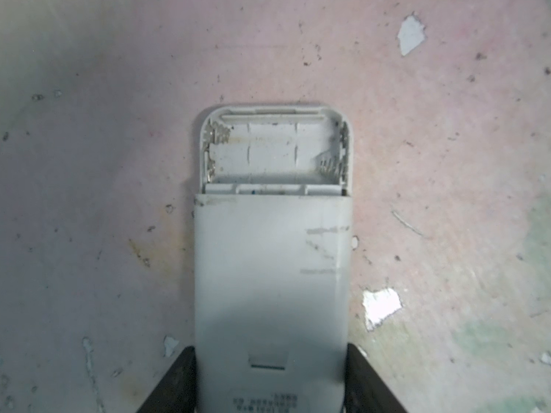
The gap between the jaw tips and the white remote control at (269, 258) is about 0.038 m.
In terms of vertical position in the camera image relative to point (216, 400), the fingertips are further up.
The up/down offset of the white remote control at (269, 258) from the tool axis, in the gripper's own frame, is 0.037 m up.
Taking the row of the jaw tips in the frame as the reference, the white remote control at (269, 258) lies above it.
